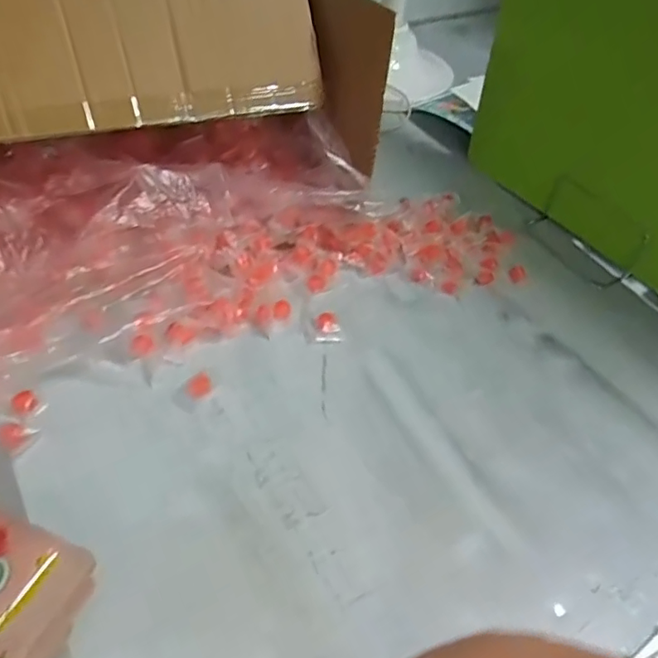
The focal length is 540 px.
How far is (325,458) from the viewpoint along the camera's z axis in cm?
51.5

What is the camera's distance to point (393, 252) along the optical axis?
2.267 feet

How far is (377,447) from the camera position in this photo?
0.53 metres

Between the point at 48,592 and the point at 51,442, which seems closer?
the point at 48,592

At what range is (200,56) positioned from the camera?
1.857 feet

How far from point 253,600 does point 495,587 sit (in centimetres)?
19.7

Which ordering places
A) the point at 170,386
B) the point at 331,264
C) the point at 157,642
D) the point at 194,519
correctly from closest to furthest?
the point at 157,642 < the point at 194,519 < the point at 170,386 < the point at 331,264

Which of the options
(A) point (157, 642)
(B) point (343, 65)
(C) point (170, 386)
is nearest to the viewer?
(A) point (157, 642)

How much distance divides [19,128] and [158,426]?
310 millimetres

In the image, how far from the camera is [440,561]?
17.95 inches

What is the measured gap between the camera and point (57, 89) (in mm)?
517

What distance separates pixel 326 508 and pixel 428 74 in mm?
909

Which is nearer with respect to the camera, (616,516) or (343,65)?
(616,516)

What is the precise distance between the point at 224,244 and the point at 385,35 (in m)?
0.29

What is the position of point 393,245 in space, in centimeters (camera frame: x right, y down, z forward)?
(8.2, -10.6, 69.2)

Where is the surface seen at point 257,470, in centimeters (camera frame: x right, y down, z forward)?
(-6.6, 13.1, 50.4)

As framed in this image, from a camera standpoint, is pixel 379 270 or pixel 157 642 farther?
pixel 379 270

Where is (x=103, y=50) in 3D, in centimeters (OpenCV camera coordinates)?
(-21.8, -26.8, 52.5)

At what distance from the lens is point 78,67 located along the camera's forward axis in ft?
1.70

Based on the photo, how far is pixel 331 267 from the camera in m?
0.68

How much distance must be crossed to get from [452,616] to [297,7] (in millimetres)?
606

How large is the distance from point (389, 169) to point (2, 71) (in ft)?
1.99

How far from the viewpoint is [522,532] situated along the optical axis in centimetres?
48.2
